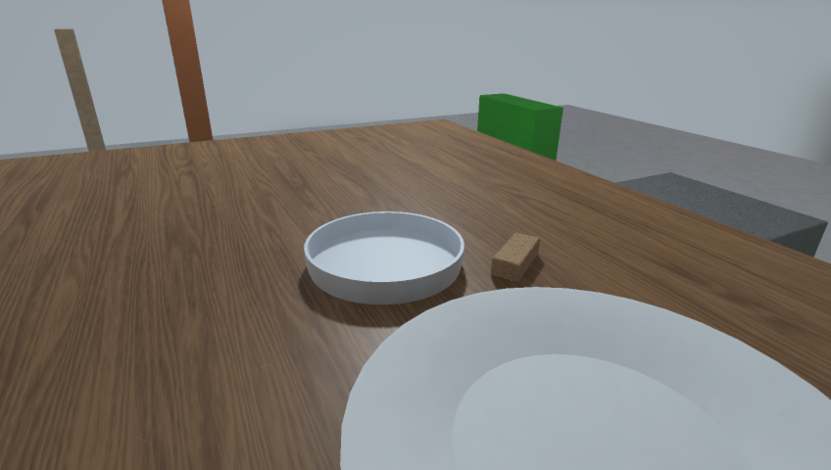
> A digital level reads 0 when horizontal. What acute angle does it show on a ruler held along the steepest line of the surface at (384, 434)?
18 deg
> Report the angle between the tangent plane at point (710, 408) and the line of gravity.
70 deg
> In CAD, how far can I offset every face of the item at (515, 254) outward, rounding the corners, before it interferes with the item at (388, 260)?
21 millimeters
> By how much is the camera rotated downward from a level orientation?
25 deg
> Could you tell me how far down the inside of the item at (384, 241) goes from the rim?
15 millimeters
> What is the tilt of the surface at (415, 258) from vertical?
90 deg
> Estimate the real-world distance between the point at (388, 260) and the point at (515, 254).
94 millimeters
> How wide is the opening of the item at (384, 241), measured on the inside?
113 millimeters
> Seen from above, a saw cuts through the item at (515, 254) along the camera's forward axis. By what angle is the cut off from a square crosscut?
61 deg
